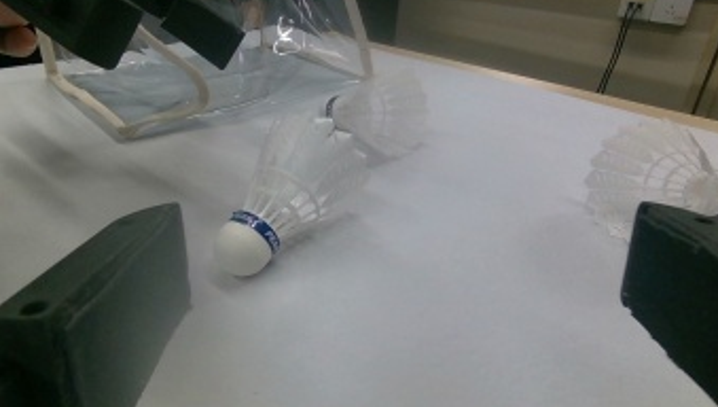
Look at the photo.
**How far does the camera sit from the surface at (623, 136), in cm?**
The camera is 24.5 centimetres from the surface at (623, 136).

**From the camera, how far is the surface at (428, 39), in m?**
Roughly 1.781 metres.

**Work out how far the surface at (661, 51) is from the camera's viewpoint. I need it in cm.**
The surface at (661, 51) sits about 127.9 centimetres away.

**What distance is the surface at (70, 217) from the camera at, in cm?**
The camera is 24.9 centimetres from the surface at (70, 217).

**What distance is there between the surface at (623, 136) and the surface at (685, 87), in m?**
Estimated: 1.328 metres.

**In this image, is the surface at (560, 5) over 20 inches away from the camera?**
yes

